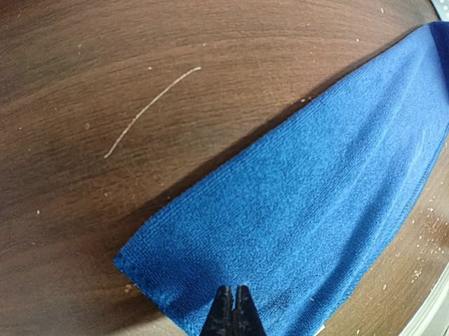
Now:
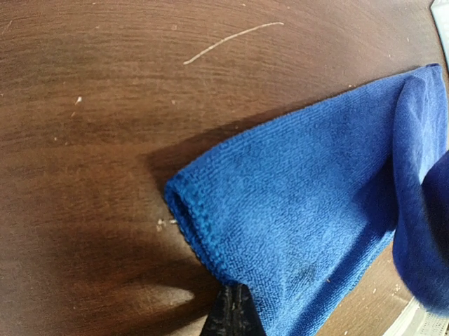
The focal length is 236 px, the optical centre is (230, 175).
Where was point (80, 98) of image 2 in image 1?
[38, 211]
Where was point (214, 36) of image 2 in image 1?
[125, 119]
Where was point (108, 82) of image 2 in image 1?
[53, 194]
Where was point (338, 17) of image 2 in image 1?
[275, 25]
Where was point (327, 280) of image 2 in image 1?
[310, 299]
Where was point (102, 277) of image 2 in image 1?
[96, 328]
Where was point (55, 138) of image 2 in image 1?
[33, 243]
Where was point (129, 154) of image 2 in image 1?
[86, 243]
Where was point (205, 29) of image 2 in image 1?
[115, 114]
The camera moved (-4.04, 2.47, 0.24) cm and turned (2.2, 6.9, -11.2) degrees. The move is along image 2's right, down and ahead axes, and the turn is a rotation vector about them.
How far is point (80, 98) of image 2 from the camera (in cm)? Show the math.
Match in image 1: (38, 211)
Lens distortion: too large to triangulate
Depth ≈ 6.0 cm
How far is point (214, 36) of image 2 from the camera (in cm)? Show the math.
Match in image 1: (125, 119)
Lens distortion: too large to triangulate
Depth ≈ 7.8 cm
